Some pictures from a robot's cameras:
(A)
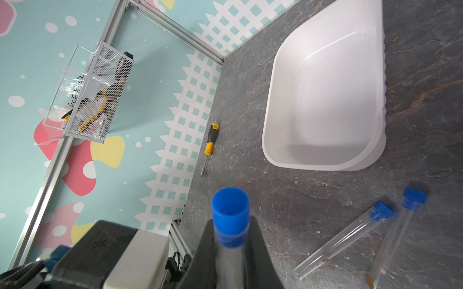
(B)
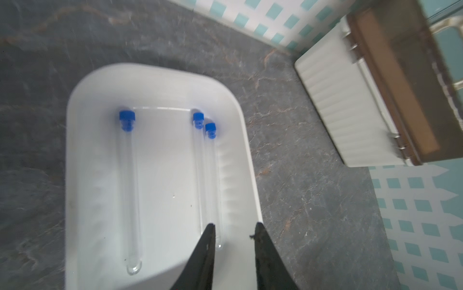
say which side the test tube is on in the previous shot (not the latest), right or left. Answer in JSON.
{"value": "right"}

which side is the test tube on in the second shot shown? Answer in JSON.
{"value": "left"}

